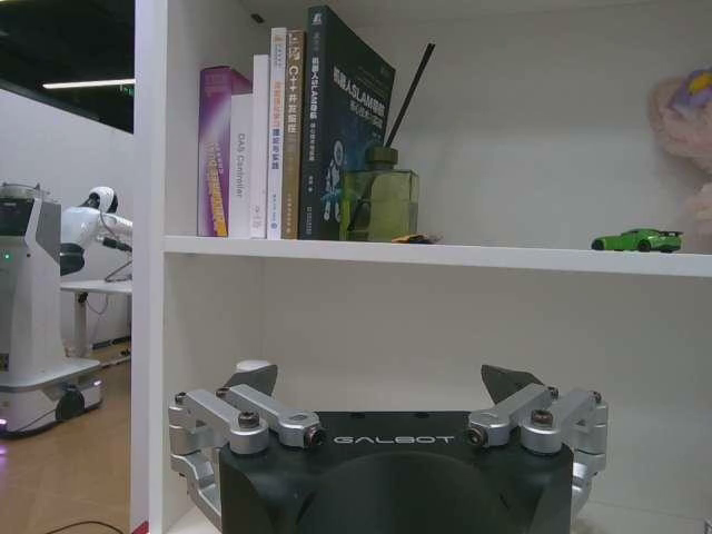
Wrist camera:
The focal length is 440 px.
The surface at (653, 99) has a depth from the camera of 55.1 centimetres.
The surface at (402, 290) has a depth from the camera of 65.3 centimetres.
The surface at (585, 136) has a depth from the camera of 58.1 centimetres.
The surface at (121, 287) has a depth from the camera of 313.4 centimetres.
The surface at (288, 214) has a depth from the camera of 49.8 centimetres.
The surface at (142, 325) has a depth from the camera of 78.4 centimetres.
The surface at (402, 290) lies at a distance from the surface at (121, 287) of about 303.2 centimetres.
